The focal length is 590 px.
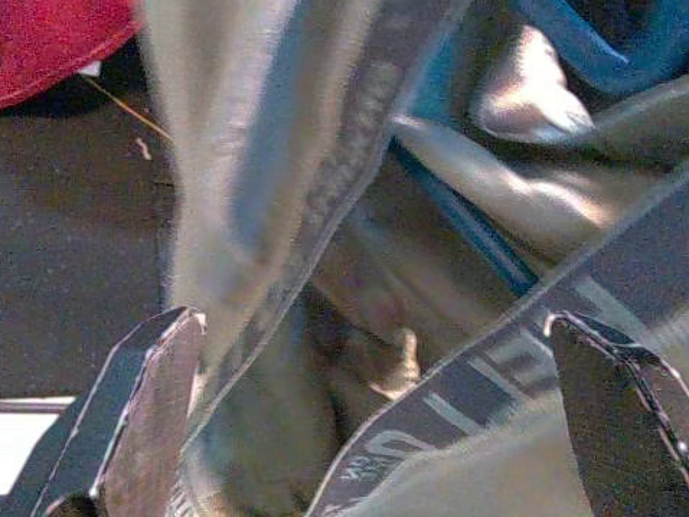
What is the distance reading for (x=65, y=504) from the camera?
0.211 feet

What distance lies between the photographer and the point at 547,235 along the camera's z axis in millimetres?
120

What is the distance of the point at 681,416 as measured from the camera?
0.252 ft

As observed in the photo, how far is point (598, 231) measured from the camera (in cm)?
11.3

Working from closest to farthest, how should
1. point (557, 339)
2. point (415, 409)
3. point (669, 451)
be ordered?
point (669, 451)
point (557, 339)
point (415, 409)

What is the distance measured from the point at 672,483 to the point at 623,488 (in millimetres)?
13

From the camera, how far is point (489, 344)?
0.124m

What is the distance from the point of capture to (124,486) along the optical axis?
0.073m

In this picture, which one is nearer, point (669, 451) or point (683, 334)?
point (669, 451)

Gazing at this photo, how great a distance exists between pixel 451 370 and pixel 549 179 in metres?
0.046

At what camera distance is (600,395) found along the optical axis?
91mm

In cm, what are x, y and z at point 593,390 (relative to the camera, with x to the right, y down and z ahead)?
(3.9, 2.1, 9.3)

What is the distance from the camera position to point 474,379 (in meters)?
0.131

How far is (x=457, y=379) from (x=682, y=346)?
0.045m

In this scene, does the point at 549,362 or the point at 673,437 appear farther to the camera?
the point at 549,362

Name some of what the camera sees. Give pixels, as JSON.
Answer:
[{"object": "denim", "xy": [293, 123]}, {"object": "blue hanger", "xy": [583, 46]}]

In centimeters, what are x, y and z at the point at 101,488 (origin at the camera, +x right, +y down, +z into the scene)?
(-2.7, 2.6, 6.6)
